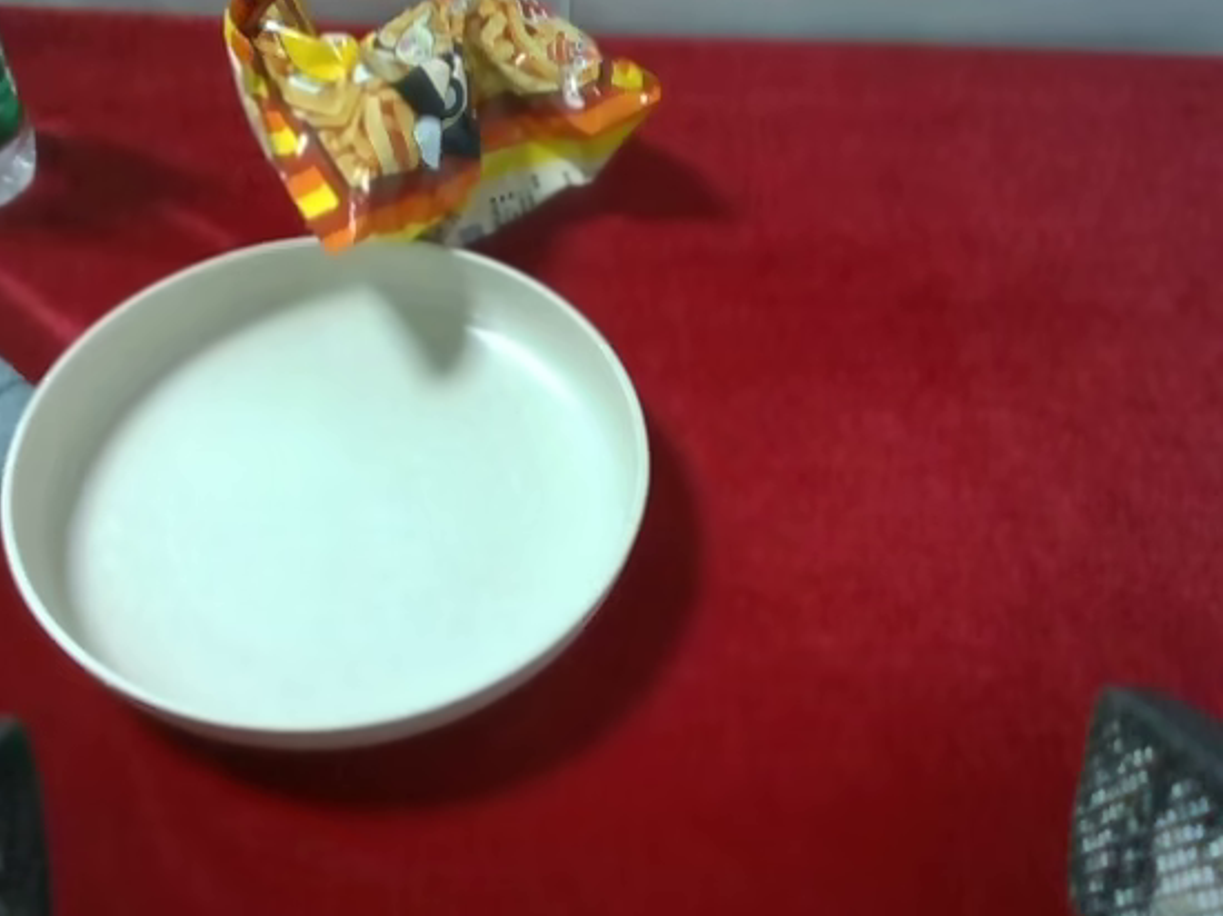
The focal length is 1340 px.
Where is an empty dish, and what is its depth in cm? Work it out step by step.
Location: (612, 396)
Endpoints: (3, 479), (643, 508)
Size in pixels = √((643 - 3)² + (508 - 479)²) = 641 px
Actual size ≈ 20.4 cm
Distance = focal length × actual size / size in pixels = 1340 × 20.4 / 641 = 42.6 cm
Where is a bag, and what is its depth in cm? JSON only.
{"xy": [430, 101], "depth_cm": 49.7}
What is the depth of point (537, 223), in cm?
56.2
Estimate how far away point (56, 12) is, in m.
0.669
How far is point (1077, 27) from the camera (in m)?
0.656
